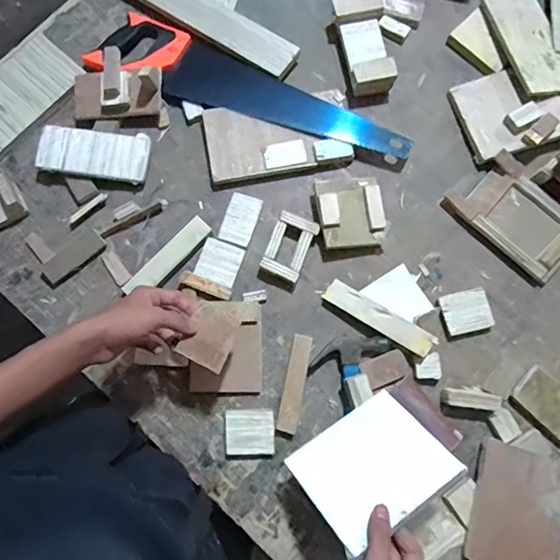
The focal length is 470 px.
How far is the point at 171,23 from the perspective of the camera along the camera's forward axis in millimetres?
730

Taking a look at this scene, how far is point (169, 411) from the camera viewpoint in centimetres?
66.5

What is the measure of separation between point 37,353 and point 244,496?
1.126ft

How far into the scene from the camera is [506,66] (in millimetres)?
749

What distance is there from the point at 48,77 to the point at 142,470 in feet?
2.11

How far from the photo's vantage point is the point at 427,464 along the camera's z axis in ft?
1.83

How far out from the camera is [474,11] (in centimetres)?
76.3

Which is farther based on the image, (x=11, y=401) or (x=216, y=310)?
(x=216, y=310)

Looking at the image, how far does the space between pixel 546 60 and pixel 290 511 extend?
2.515 ft

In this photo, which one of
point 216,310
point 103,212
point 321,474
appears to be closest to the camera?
point 321,474

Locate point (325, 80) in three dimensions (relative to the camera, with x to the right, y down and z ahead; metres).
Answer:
(0.075, -0.330, 0.764)

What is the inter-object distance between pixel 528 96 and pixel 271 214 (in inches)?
16.69

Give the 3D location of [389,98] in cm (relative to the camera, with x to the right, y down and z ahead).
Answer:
(17.4, -29.0, 74.8)

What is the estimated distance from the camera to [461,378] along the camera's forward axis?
679mm

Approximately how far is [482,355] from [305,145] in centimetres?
39.6

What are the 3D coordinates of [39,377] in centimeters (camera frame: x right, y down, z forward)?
(-24.4, 9.8, 47.0)

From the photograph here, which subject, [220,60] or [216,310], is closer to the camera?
[216,310]

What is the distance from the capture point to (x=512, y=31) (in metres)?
0.75

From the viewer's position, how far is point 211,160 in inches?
28.29

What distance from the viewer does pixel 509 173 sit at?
2.364ft

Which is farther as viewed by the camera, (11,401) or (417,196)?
(417,196)

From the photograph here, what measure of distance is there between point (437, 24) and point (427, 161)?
0.24 meters

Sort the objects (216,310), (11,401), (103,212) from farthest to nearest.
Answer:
(103,212) → (216,310) → (11,401)
